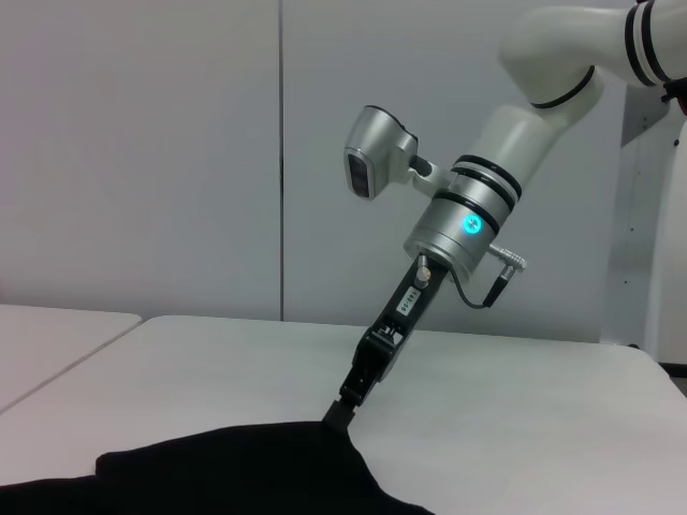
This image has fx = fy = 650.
- i need the depth for the point at 539,118
- Close to 50.0 cm.
- In this picture, how far from the camera is the point at 500,436?
- The point at 500,436 sits about 51.7 cm away.
- How far is the point at 592,20 to the point at 539,118?
- Best guess: 8.0 cm.
